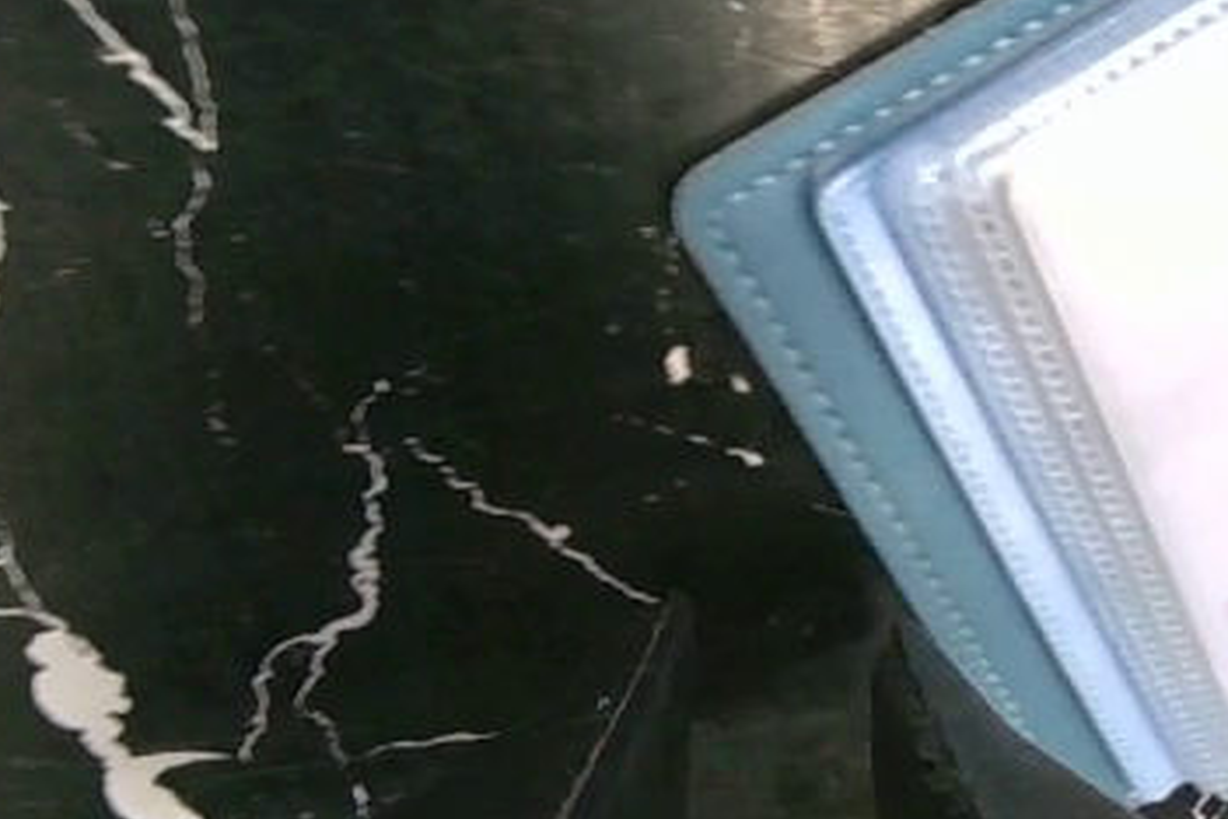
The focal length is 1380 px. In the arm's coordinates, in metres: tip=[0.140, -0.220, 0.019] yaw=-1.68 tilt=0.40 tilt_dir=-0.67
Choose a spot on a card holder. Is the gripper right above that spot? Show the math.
Card holder: pixel (1205, 306)
Spot straight below the gripper: (768, 619)
Gap right in the image ≈ 0.039 m
Gap up in the image ≈ 0.041 m
Image right, in the arm's axes = (cos(yaw), sin(yaw)) = (cos(-1.68), sin(-1.68)) = (-0.109, -0.994)
Image up, in the arm's axes = (-sin(yaw), cos(yaw)) = (0.994, -0.109)
Move = gap right × image right + gap up × image up = 0.039 × (-0.109, -0.994) + 0.041 × (0.994, -0.109) = (0.037, -0.043) m
New position = tip + move = (0.140, -0.220) + (0.037, -0.043) = (0.177, -0.263) m
Distance to move = √(0.037² + (-0.043)²) = 0.057 m
Lined up (within 0.02 m)? 0.057 ≥ 0.02, so no
